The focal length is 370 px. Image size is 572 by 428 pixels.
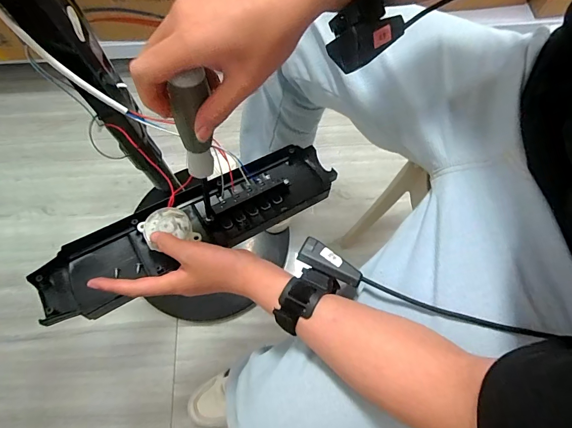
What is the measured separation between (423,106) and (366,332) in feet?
0.919

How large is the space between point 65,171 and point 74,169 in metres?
0.023

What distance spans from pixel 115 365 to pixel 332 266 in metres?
0.735

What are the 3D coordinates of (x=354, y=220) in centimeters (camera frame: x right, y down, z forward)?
(18.2, 1.8, 97.7)

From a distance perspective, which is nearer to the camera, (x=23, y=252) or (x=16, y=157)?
(x=23, y=252)

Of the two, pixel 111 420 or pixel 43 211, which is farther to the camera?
pixel 43 211

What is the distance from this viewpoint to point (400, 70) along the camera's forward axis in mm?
458

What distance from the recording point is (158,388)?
0.856 metres

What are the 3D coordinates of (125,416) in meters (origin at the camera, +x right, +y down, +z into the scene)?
(-0.367, 0.462, 0.839)

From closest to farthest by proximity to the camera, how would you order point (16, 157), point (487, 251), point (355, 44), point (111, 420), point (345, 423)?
1. point (355, 44)
2. point (345, 423)
3. point (487, 251)
4. point (111, 420)
5. point (16, 157)

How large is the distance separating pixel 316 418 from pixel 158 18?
1.077m

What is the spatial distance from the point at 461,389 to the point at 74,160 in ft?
3.849

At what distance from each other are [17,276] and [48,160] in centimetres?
35.1

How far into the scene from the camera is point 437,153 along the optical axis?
432 mm

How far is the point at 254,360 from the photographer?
0.418 meters

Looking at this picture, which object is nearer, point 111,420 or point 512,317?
point 512,317

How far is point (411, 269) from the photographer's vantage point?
0.394m

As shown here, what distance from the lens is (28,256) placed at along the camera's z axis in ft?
3.337

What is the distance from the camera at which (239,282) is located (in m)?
0.371

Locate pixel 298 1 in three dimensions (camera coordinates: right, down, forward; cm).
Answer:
(0.8, -14.1, 24.4)

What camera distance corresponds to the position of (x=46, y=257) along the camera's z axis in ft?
3.327

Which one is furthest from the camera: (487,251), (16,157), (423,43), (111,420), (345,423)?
(16,157)

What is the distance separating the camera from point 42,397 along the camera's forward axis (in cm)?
86.1
